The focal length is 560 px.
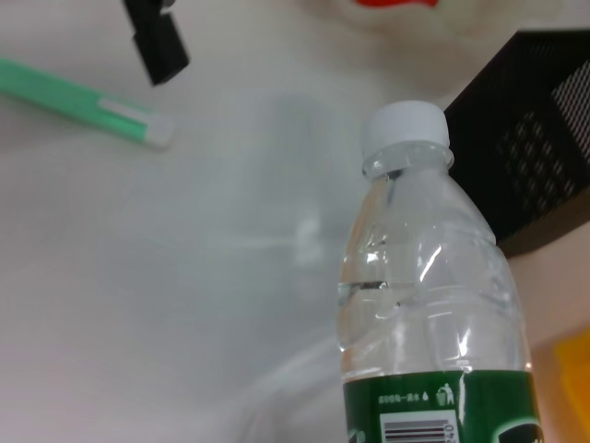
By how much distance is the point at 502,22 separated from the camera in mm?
360

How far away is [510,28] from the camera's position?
1.185 ft

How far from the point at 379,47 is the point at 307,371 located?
217mm

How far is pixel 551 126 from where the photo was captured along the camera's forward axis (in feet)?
0.730

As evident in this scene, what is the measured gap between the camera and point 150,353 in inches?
9.58

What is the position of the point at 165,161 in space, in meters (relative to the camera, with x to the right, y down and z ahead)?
(-0.069, -0.031, 0.284)

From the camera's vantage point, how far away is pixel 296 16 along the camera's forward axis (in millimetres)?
355

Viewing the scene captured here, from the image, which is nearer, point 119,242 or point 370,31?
point 119,242

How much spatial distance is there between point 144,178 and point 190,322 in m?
0.076

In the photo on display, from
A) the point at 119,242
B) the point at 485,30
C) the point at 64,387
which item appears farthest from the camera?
the point at 485,30

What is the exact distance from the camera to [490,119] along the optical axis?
252mm

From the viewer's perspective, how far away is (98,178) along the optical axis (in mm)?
269

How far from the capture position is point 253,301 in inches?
10.54

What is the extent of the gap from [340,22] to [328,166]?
110 mm

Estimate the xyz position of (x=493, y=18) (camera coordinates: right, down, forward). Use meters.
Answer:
(0.125, -0.133, 0.368)

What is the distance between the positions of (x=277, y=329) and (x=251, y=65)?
0.157 m

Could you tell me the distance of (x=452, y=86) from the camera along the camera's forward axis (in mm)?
372

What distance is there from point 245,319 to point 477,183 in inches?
5.01

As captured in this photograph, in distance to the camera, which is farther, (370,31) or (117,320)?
(370,31)

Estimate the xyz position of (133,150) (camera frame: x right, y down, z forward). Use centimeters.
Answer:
(-8.4, -3.6, 28.1)

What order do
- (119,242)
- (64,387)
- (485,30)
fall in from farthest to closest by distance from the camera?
1. (485,30)
2. (119,242)
3. (64,387)

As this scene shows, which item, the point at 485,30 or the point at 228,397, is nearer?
the point at 228,397
